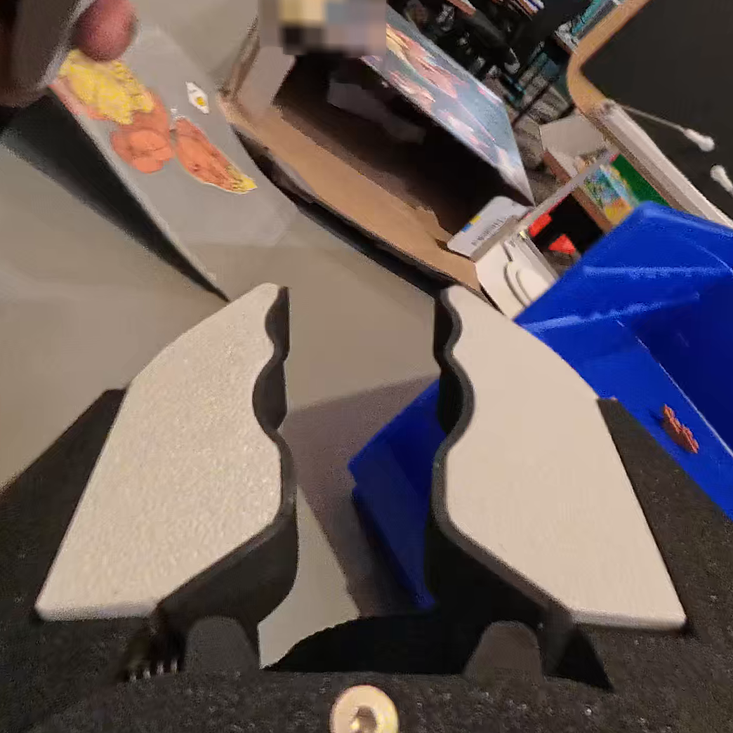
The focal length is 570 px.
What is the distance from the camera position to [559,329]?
218mm

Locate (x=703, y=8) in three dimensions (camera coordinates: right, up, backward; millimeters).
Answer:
(300, 320, -480)

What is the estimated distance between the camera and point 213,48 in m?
0.463

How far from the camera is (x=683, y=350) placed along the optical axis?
1.332 ft

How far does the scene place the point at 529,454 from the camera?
84mm

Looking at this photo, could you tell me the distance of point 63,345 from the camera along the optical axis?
9.07 inches

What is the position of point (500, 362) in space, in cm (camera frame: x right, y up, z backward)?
(2.5, 0.1, -10.3)

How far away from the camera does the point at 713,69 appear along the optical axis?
0.479 metres

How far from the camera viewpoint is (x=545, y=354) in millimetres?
105

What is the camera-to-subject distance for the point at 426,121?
57.3 centimetres

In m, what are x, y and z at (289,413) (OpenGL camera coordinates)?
(-0.038, -0.022, -0.282)

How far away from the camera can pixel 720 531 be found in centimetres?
7.4
